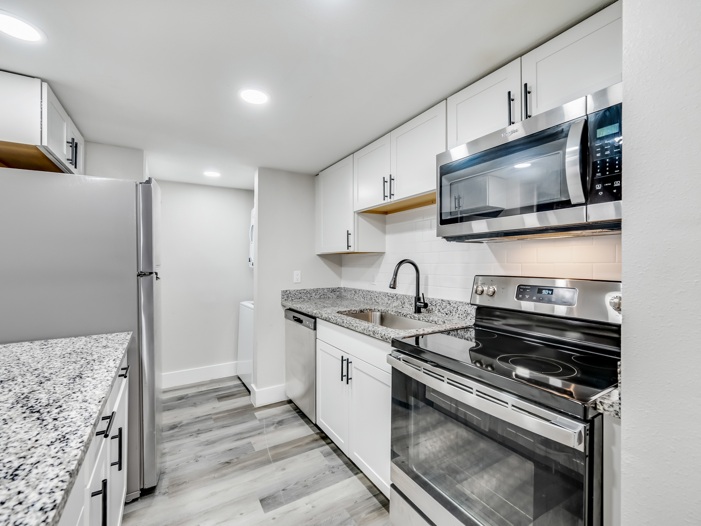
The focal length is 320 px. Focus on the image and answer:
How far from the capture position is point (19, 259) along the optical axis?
1436mm

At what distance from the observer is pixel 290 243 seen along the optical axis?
3072 millimetres

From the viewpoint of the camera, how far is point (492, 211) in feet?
4.59

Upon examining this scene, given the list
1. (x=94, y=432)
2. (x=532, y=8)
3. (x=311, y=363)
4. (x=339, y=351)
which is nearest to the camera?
(x=94, y=432)

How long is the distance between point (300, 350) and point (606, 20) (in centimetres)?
257

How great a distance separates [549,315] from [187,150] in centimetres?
268

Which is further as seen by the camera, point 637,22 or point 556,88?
point 556,88

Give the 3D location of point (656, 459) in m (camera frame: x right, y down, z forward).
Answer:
(0.67, 0.43, 0.71)

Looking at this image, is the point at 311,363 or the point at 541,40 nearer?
the point at 541,40

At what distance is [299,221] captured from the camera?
3.14 m

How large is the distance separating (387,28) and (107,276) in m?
1.72

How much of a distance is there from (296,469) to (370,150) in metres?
2.22

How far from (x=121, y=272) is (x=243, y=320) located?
1919mm

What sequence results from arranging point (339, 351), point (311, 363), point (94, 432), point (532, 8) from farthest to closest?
point (311, 363) > point (339, 351) > point (532, 8) > point (94, 432)

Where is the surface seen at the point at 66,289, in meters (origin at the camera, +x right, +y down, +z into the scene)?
(-1.36, 0.12, 1.52)

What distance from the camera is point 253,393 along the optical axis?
116 inches

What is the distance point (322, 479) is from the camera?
1929 millimetres

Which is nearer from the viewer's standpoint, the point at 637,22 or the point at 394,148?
the point at 637,22

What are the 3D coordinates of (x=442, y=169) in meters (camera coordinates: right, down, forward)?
(0.47, -0.48, 1.65)

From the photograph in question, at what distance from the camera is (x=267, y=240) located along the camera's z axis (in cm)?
296

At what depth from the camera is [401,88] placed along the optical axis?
1.67 meters

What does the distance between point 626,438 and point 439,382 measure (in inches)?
22.0

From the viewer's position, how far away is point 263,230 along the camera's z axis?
9.66 feet
